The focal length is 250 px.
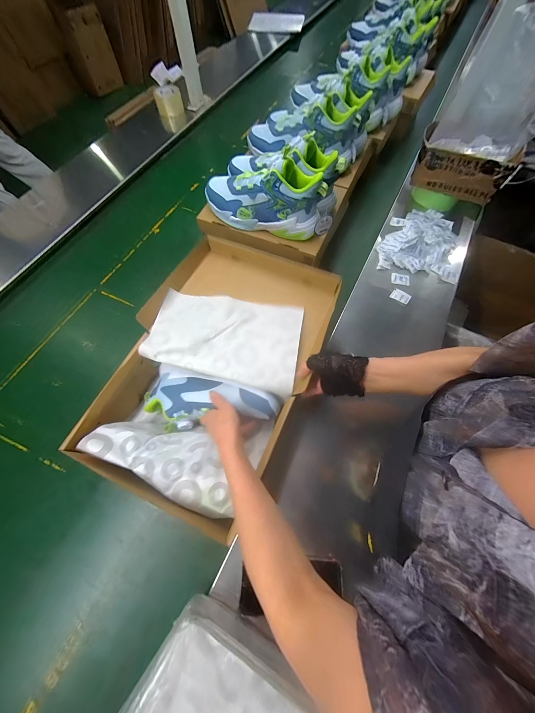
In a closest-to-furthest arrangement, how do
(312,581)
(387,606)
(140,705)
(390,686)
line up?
(390,686) → (387,606) → (312,581) → (140,705)

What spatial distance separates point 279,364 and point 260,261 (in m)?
0.244

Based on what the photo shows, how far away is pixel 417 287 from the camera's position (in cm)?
65.5

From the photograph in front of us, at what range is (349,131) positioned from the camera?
2.052 feet

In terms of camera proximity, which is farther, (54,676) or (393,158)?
(393,158)

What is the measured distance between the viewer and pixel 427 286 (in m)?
0.655

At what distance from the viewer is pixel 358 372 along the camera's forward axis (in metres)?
0.392

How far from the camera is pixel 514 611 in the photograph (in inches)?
4.75

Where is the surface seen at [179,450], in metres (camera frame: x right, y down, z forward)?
(-0.149, 0.160, 0.429)

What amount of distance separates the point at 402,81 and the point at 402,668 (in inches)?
47.65

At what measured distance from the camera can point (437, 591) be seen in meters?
0.152

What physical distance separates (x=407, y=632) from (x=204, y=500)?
30.5cm

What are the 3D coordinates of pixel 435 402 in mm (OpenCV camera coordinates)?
(179, 49, 268)

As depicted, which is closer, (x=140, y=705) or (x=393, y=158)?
(x=140, y=705)

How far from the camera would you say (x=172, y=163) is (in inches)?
37.58

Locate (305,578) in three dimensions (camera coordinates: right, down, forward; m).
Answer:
(0.038, 0.225, 0.254)

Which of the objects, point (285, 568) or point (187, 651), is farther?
point (187, 651)

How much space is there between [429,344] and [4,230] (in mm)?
2073

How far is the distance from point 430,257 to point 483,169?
244 millimetres

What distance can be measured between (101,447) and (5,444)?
0.305 metres

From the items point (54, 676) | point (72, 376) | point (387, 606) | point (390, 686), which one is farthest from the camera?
point (72, 376)

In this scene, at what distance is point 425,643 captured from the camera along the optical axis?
162 millimetres

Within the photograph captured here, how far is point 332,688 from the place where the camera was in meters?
0.177
